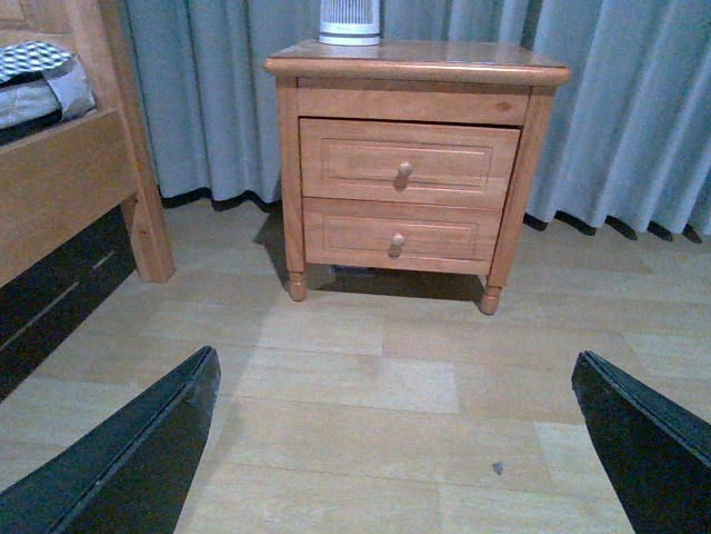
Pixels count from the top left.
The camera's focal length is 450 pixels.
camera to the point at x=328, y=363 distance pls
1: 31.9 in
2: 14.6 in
1: 31.9 in
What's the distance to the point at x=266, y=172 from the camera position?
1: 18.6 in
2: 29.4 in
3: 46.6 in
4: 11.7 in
3: 46.6 in
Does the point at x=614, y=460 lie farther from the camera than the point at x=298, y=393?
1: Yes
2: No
2: No
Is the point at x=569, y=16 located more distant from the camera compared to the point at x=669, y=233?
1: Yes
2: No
2: No
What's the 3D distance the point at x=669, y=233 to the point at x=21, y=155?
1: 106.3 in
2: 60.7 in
2: 60.7 in
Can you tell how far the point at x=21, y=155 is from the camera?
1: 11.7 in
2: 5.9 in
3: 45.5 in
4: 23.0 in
4: 23.0 in
